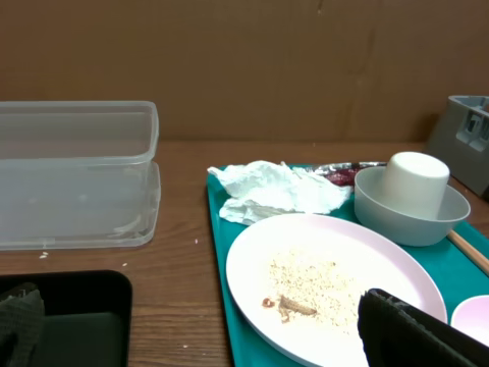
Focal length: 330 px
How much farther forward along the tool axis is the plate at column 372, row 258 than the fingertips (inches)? Approx. 7.8 inches.
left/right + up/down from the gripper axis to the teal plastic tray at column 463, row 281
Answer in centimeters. The gripper should go 25.6 centimeters to the right and 15.5 centimeters down.
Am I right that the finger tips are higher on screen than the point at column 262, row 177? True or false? False.
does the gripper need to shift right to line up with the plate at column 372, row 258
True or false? true
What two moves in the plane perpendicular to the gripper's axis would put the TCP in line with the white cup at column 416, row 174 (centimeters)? The sideways and vertical offset from the gripper's axis to the white cup at column 416, row 174 is 22.3 centimeters to the right and 7.0 centimeters down.
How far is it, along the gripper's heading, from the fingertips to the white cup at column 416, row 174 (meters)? 0.242 meters.
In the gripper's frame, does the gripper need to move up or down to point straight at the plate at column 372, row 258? In the gripper's own frame, pointing straight at the plate at column 372, row 258 requires the gripper to move down.
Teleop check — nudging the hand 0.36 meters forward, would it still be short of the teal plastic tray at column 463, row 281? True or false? false
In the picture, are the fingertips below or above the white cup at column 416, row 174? In the picture, the fingertips are below the white cup at column 416, row 174.
